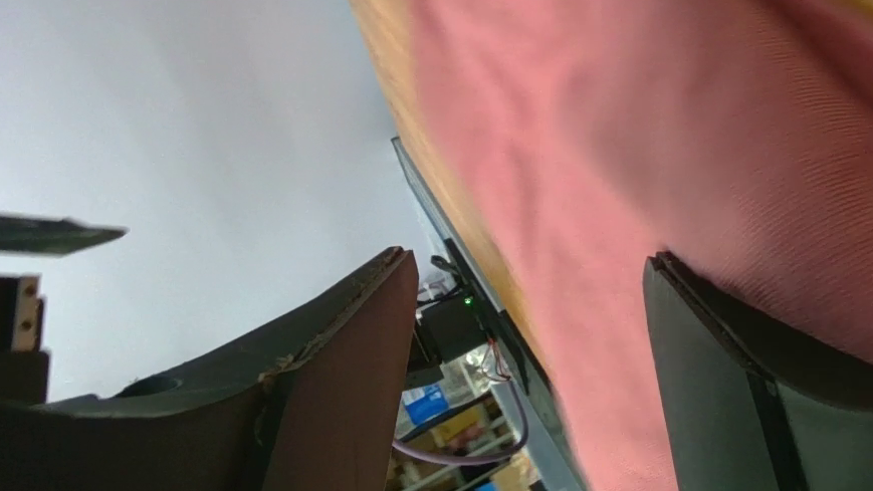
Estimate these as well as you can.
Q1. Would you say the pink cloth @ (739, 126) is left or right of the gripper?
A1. Right.

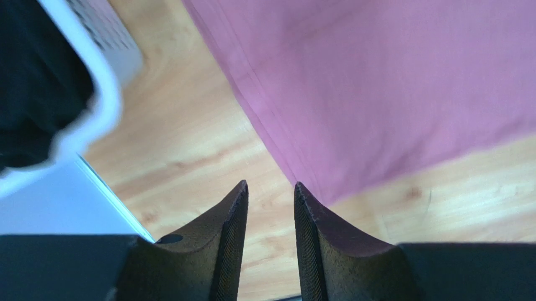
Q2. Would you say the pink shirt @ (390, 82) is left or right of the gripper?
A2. Right.

